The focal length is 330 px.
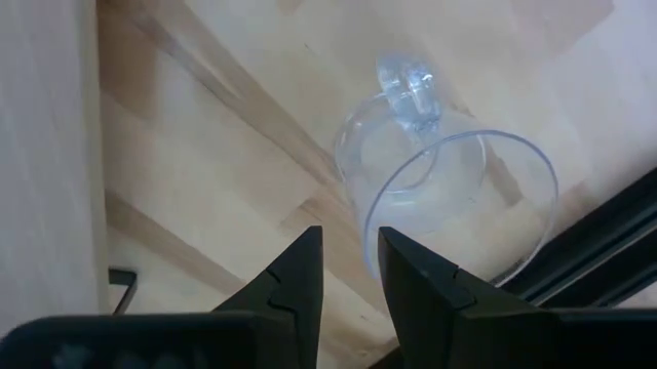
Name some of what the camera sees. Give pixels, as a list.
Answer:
- clear glass cup (443, 200)

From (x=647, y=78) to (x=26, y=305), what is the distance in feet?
1.13

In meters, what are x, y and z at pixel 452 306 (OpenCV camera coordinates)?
(0.023, 0.023, 0.062)

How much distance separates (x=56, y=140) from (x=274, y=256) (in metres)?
0.13

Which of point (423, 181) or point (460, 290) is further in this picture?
point (423, 181)

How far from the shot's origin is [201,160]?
0.581ft

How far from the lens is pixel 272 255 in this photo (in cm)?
20.9

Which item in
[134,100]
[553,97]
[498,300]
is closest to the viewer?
[498,300]

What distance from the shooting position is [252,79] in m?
0.16

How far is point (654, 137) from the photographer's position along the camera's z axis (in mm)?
208

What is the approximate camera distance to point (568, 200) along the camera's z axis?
22.2cm

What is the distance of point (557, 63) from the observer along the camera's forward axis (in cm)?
17.9

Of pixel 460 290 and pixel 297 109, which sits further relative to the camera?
pixel 297 109

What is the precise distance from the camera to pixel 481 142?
19.4 centimetres

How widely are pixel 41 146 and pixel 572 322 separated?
159mm

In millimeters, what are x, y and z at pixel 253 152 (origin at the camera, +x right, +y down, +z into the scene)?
(-39, -18, 179)

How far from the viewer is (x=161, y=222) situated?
0.625 feet
